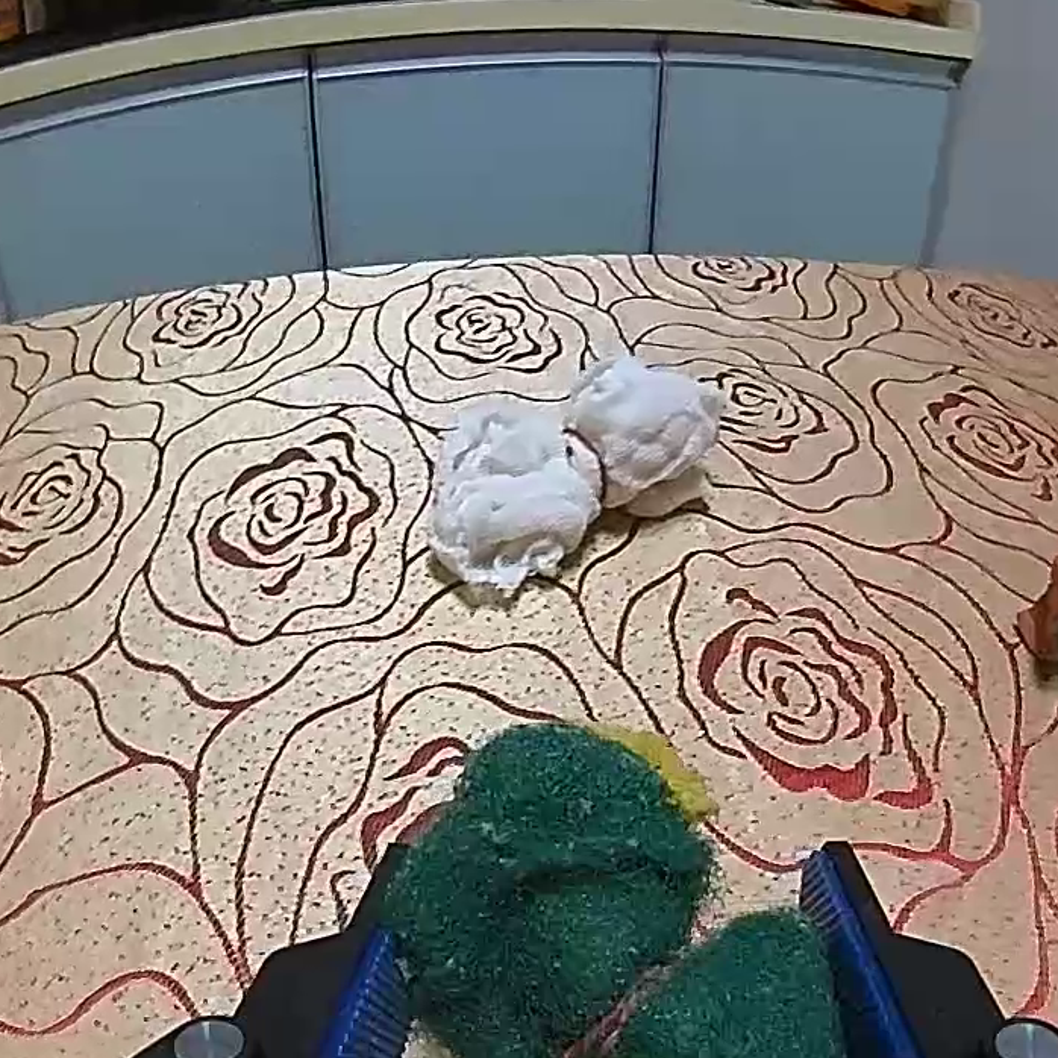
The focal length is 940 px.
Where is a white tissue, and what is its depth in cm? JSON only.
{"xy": [522, 484], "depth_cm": 25.1}
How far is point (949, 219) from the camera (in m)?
1.033
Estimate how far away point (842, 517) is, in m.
0.290
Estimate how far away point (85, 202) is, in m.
0.767
